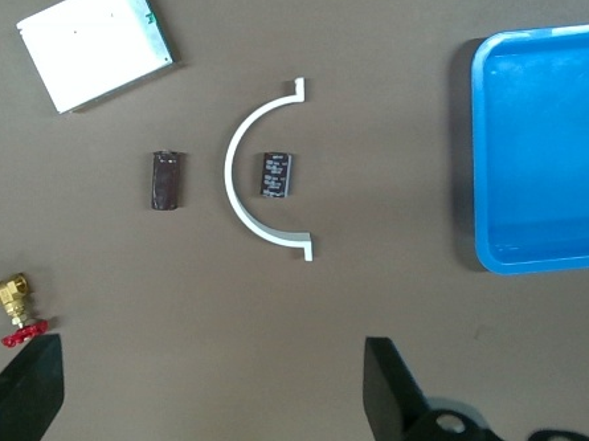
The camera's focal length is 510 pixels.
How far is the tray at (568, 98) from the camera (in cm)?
55.0
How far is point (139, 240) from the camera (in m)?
0.587
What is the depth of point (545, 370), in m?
0.618
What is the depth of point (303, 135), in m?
0.571
